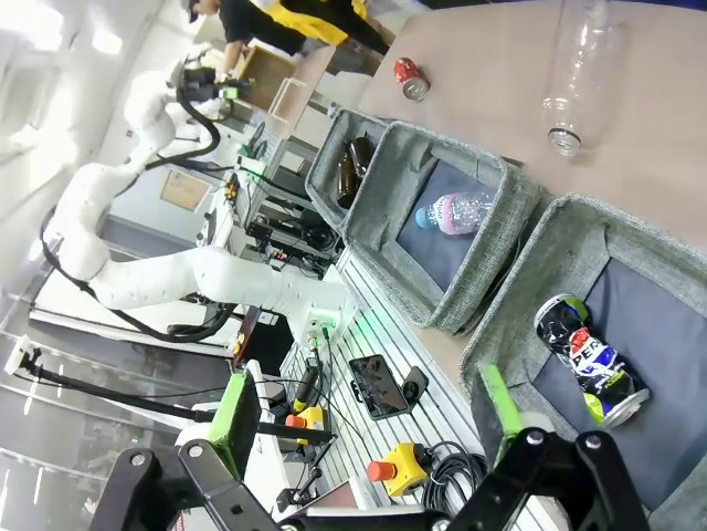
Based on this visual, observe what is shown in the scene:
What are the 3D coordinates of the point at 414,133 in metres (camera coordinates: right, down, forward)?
(0.096, -0.222, 0.603)

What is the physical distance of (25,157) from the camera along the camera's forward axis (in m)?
2.596

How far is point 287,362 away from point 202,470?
1213mm

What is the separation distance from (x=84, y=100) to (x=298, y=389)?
4090 millimetres

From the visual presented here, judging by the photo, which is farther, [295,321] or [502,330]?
[295,321]

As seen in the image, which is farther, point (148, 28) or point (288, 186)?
point (148, 28)

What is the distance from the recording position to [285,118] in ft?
7.157

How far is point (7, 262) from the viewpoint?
9.057 feet

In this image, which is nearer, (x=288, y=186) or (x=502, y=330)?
(x=502, y=330)

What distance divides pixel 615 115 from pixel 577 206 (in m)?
0.170

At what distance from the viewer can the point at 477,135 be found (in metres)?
0.592

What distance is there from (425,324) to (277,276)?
2.035 feet

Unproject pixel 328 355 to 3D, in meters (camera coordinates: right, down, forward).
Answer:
(-0.068, 0.218, 1.051)

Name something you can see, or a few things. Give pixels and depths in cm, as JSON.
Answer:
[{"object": "dented red can", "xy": [410, 77], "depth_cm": 73.6}, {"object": "black can", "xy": [590, 362], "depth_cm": 29.9}]

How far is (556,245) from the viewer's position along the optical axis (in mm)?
365

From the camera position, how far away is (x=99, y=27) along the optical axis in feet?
9.401

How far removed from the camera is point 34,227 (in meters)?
3.152

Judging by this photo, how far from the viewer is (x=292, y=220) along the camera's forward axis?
8.543 ft
